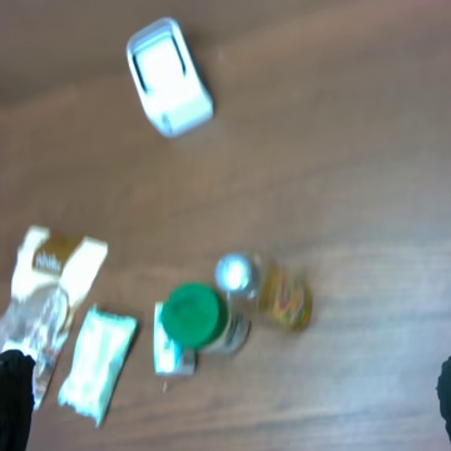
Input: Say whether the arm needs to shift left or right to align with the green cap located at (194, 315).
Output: From what I can see, left.
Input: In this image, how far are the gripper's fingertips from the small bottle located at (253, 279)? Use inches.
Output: Looks like 8.9 inches.
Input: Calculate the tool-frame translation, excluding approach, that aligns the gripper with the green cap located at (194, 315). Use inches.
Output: The gripper should go 2.1 inches left and 7.1 inches down.
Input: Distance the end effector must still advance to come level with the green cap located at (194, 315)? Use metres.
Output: 0.259 metres more.
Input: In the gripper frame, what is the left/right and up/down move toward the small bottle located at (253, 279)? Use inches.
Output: Go 0.2 inches right and 4.0 inches down.
